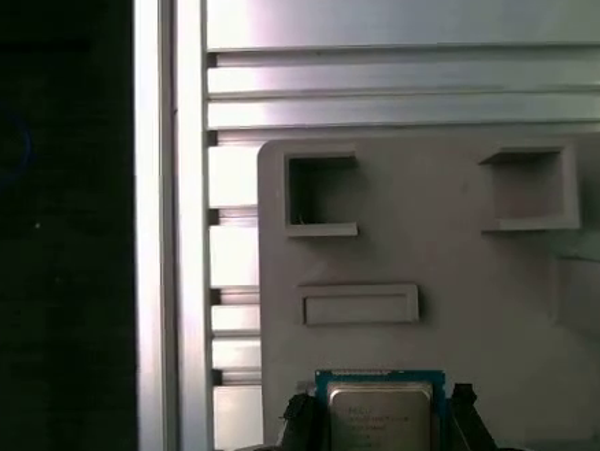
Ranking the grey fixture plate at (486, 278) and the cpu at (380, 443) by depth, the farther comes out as the grey fixture plate.
